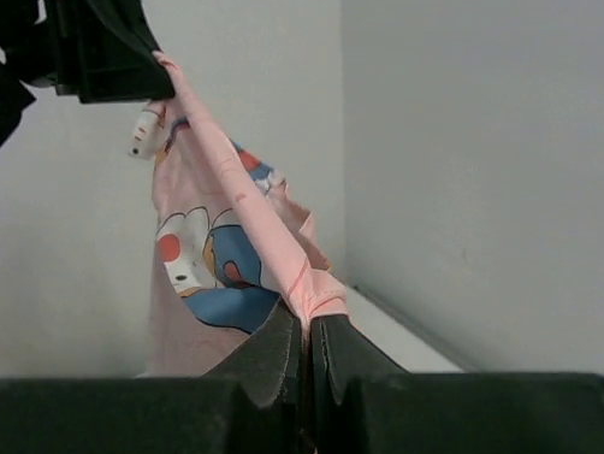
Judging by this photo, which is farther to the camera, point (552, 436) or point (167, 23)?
point (167, 23)

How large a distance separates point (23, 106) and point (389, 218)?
0.76m

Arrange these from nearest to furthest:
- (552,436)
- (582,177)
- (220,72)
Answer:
(552,436)
(582,177)
(220,72)

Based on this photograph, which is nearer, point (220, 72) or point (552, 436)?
point (552, 436)

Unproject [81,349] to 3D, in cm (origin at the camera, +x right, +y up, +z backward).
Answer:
(-43.8, -24.3, -94.6)

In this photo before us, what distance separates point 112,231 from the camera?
0.89m

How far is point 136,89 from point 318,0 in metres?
0.69

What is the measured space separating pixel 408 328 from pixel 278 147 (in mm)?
482

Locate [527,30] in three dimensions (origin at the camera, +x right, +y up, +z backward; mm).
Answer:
(313, 272, -641)

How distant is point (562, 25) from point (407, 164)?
0.39m

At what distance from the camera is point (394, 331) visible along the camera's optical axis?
984mm

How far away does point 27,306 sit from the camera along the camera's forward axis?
2.819 feet

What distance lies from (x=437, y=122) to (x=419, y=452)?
86.0 centimetres

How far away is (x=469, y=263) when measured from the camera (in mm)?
869

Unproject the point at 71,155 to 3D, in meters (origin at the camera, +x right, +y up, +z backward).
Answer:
(-0.387, 0.119, -0.800)

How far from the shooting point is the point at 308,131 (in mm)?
1038

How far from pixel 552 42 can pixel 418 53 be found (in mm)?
253

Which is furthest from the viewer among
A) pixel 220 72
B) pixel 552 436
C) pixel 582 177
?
pixel 220 72

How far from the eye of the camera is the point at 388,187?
100.9cm

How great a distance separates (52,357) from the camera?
3.021 ft

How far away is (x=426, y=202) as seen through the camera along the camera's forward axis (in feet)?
3.02

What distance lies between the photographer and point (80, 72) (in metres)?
0.37

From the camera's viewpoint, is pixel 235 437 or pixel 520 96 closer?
pixel 235 437
